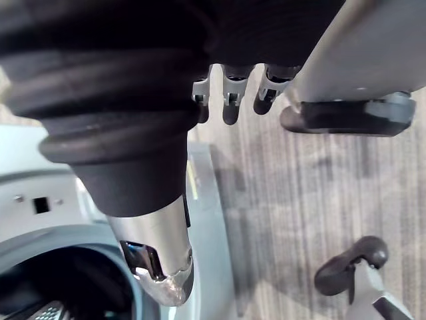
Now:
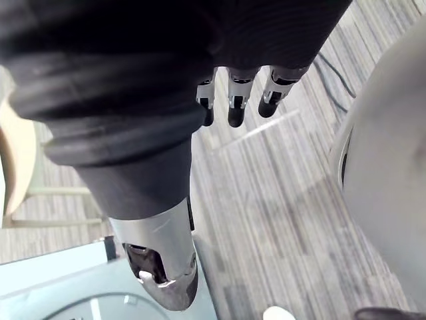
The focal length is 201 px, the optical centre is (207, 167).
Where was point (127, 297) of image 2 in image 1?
hidden
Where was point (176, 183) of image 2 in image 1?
on the gripper
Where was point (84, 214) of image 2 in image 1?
hidden
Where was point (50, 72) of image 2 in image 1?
on the gripper
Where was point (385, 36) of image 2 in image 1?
out of view
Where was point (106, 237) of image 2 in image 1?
hidden
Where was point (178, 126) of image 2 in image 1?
on the gripper
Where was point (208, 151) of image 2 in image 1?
hidden
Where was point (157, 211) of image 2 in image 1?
on the gripper
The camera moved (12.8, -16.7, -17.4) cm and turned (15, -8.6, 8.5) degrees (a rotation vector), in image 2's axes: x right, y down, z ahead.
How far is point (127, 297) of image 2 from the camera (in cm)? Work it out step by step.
Match in image 1: hidden, so can't triangulate
Estimated depth ≈ 48.0 cm
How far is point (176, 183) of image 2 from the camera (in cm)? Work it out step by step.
Match in image 1: it moves with the camera, so can't triangulate
Estimated depth ≈ 7.0 cm
